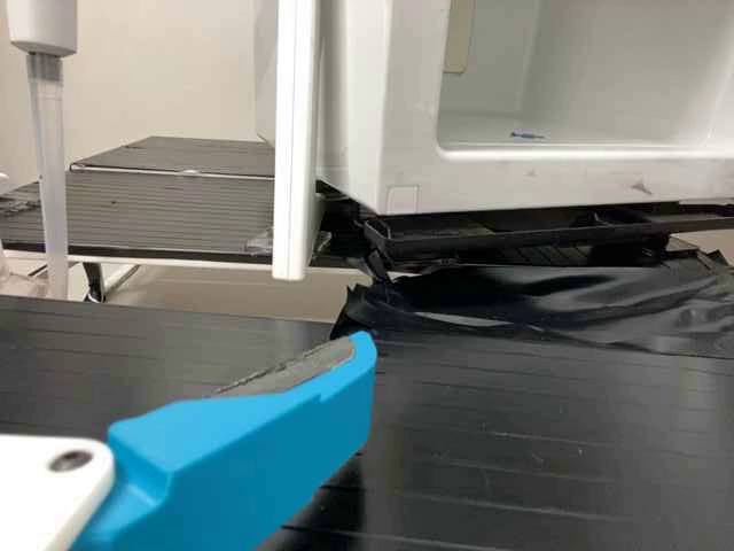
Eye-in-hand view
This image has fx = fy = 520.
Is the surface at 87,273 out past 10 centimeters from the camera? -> yes
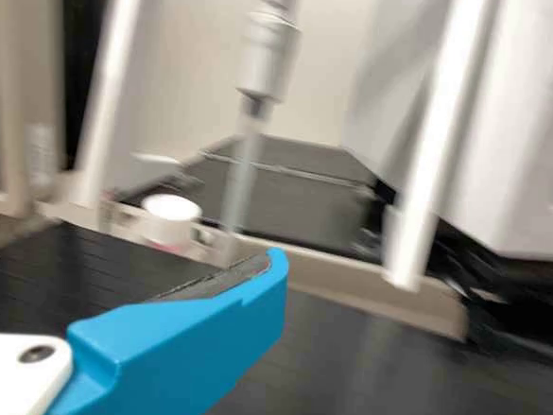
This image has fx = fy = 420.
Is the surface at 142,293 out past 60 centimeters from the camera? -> no
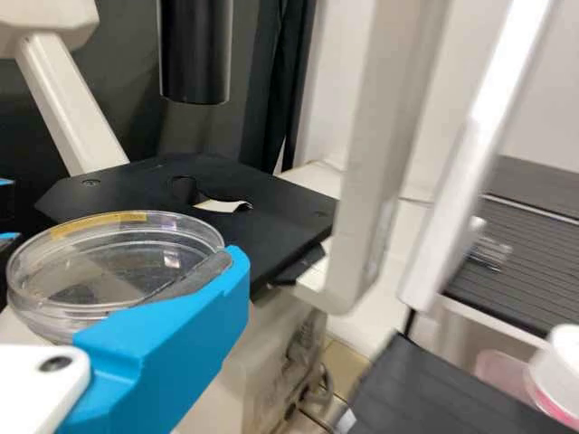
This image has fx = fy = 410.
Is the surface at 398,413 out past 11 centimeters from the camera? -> yes
